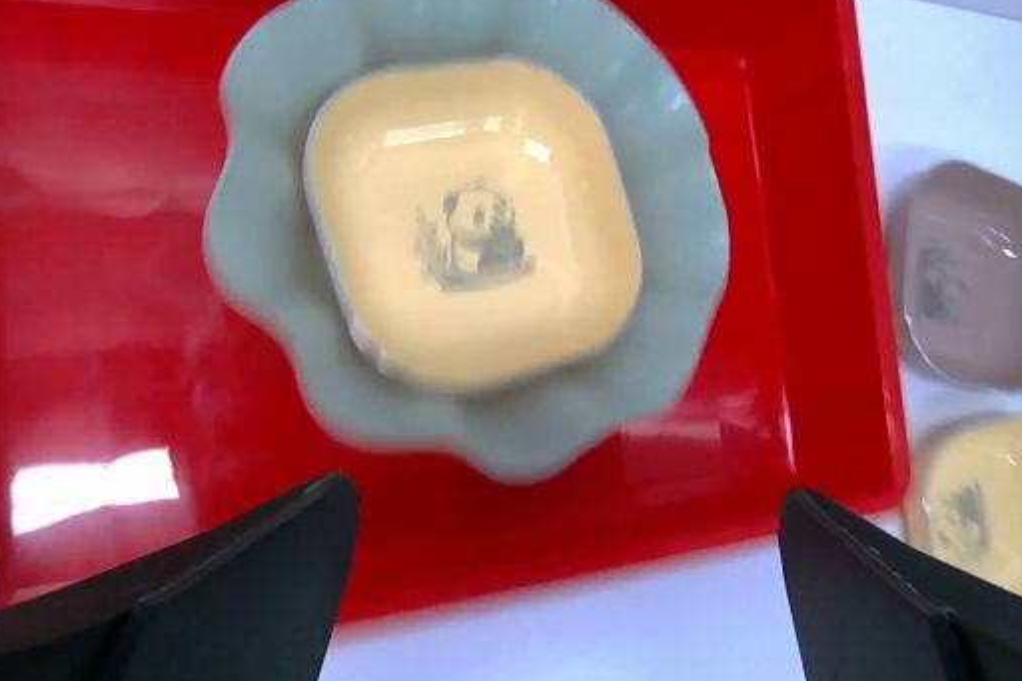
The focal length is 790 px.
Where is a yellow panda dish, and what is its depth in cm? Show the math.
Position in the image: (468, 196)
Edge pixels: (428, 68), (520, 378)
Apparent size = √((520 − 428)² + (378 − 68)²) = 323 px
Actual size ≈ 13.8 cm
Depth = focal length × actual size ÷ apparent size = 790 × 13.8 ÷ 323 = 33.8 cm
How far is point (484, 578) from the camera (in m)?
0.313
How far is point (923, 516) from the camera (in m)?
0.506
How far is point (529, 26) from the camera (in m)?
0.346
